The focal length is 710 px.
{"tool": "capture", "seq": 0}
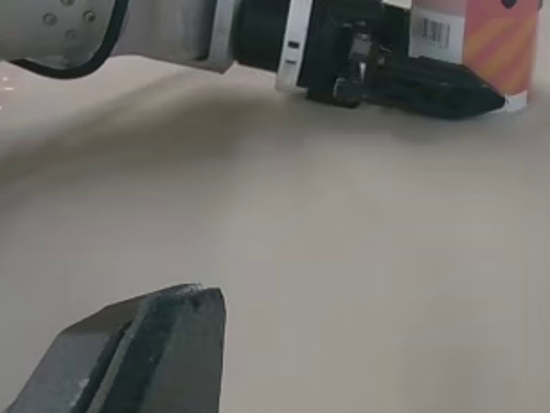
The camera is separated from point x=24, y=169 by 34 centimeters.
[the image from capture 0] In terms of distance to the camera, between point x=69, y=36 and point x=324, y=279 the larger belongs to point x=69, y=36.
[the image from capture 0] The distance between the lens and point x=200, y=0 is 37 centimeters.
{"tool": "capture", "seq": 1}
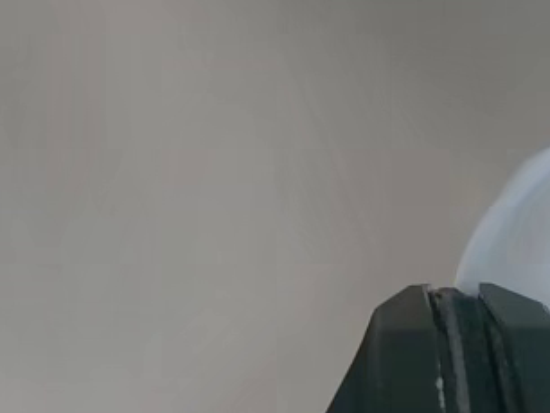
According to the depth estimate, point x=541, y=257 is 10 centimeters from the camera.
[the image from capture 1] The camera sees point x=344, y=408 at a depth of 7 centimeters.
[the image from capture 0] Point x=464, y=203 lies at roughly 29 centimeters from the camera.
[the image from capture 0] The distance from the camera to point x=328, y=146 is 34 centimeters.
